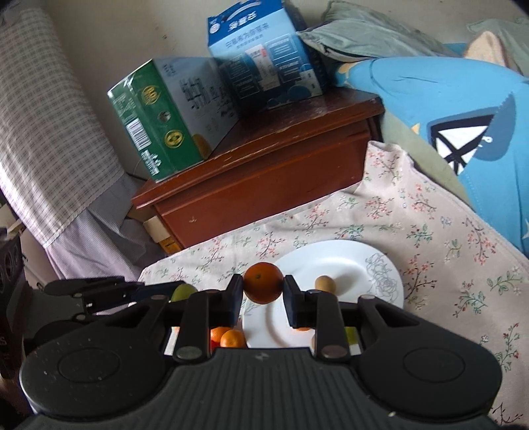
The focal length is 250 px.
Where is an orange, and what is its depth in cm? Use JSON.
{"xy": [263, 278], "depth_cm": 13.8}
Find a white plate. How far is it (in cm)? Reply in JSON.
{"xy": [359, 268], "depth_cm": 30.3}
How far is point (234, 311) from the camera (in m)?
0.10
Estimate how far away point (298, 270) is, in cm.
34.6
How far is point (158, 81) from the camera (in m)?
0.31
